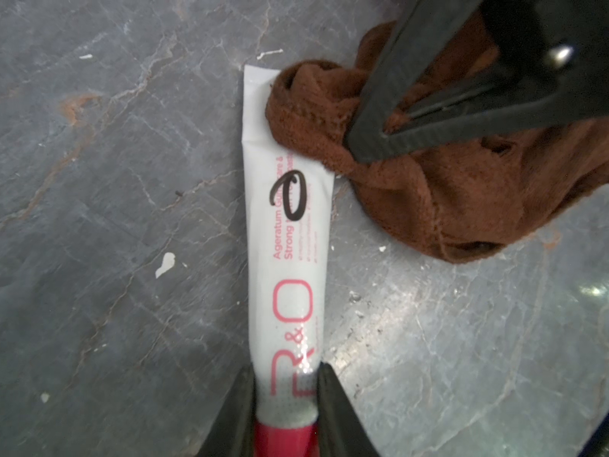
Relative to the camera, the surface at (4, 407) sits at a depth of nine centimetres.
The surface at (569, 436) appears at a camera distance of fourteen centimetres.
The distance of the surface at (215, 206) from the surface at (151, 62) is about eight centimetres.
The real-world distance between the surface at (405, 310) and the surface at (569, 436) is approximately ten centimetres.
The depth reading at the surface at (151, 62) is twelve centimetres.
